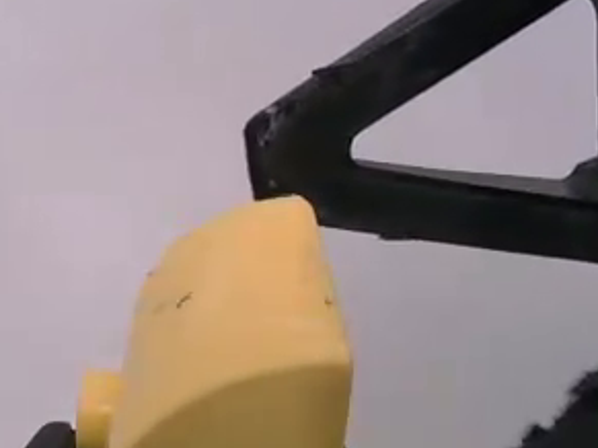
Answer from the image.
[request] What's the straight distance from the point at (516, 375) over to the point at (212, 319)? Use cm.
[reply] ~21.1 cm
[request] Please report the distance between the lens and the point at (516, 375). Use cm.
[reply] Roughly 26.3 cm.
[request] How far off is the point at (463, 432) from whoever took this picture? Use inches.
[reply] 9.9 in or so.
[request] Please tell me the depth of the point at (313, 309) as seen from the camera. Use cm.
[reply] Estimated at 6.7 cm.
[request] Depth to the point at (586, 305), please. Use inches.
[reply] It's about 11.0 in away.
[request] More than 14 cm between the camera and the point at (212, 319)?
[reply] no
